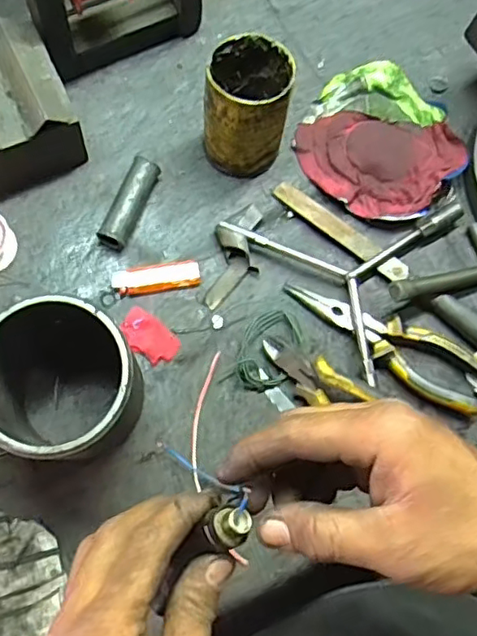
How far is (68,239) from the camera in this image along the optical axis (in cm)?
56.6

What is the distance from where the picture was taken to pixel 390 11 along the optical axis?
0.69 m

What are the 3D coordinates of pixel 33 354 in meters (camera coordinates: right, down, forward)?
(-0.177, 0.031, 0.512)

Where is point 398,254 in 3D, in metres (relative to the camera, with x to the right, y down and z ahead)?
(0.154, -0.061, 0.579)

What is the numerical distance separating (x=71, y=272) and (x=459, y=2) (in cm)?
54.4

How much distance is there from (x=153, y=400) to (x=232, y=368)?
76 millimetres

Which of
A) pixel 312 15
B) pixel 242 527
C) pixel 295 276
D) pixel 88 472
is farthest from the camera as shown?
pixel 312 15

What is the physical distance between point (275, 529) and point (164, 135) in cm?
44.0

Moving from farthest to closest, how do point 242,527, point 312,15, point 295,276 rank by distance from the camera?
point 312,15, point 295,276, point 242,527

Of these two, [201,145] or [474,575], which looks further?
[201,145]

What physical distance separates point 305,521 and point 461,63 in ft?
1.89

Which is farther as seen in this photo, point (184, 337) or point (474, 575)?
point (184, 337)

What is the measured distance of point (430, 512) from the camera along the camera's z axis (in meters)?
0.26

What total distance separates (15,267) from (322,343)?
0.30m

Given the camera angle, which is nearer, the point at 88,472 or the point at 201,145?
the point at 88,472

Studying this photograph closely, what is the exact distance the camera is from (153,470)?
0.52 meters

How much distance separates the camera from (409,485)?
0.26 m

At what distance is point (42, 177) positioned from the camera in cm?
58.1

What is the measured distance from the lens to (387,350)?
0.54 meters

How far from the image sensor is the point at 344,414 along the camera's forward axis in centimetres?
28.1

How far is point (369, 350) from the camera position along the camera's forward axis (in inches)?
21.31

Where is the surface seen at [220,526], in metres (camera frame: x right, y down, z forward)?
(-0.009, 0.101, 0.295)

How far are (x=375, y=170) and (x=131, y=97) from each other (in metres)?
0.26
